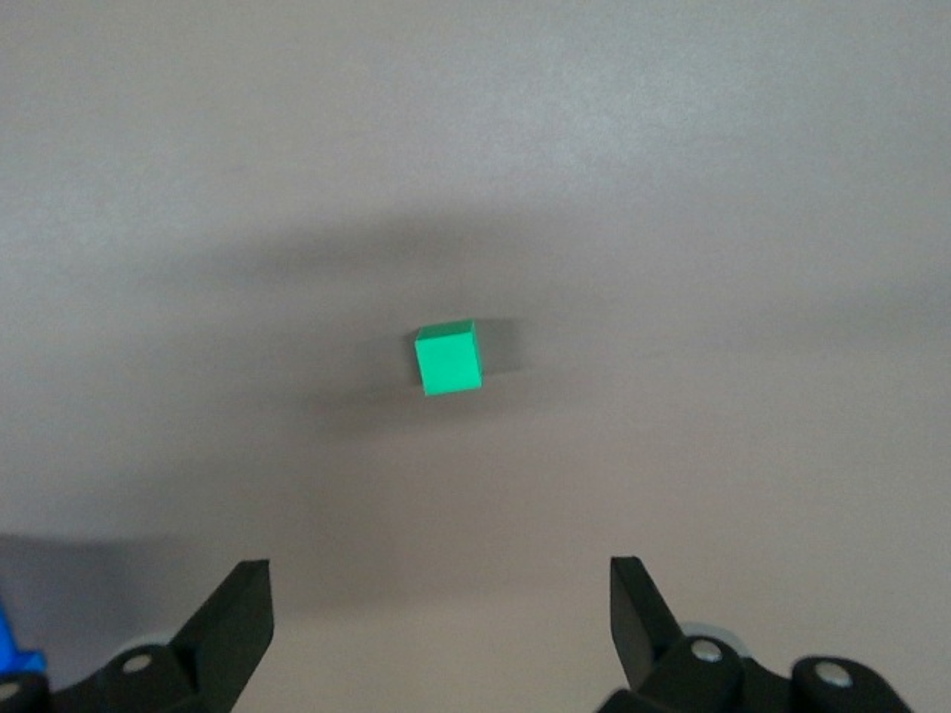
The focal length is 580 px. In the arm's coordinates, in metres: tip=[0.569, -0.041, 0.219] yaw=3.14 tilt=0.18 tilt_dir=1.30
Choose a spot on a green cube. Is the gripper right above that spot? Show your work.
Green cube: pixel (449, 358)
Where the gripper would land: (473, 364)
Offset right in the image ≈ -0.014 m
Offset up in the image ≈ 0.004 m
Image right, in the arm's axes = (cos(yaw), sin(yaw)) = (cos(3.14), sin(3.14)) = (-1.000, 0.002)
Image up, in the arm's axes = (-sin(yaw), cos(yaw)) = (-0.002, -1.000)
Move = offset right × image right + offset up × image up = -0.014 × (-1.000, 0.002) + 0.004 × (-0.002, -1.000) = (0.014, -0.004) m
Target = tip + move = (0.569, -0.041) + (0.014, -0.004) = (0.583, -0.045) m
Length of the move = √(0.014² + (-0.004)²) = 0.015 m
Lined up (within 0.02 m)? 0.015 < 0.02, so yes
